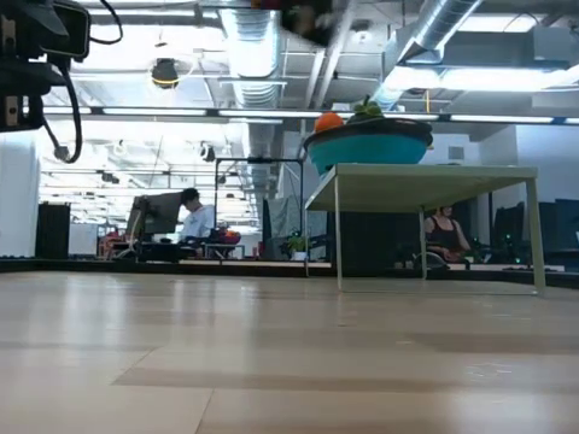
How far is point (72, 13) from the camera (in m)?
0.368
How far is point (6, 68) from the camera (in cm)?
30.3
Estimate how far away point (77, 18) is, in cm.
37.2
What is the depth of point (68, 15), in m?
0.366
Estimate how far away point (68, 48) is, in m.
0.382
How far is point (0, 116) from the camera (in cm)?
36.5
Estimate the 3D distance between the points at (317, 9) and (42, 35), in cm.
25.3
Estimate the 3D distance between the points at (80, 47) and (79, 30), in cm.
1.6
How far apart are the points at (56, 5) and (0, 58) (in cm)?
7.4
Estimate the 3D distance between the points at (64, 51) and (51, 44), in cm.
1.3
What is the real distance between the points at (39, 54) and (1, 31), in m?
0.058
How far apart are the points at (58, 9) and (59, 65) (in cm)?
5.3
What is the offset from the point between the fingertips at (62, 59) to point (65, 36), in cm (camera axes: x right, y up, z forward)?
0.7, 1.3, -0.8
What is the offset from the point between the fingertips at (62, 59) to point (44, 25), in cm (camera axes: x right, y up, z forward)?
-0.6, 1.9, -1.3
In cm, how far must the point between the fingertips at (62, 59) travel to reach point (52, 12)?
3.6
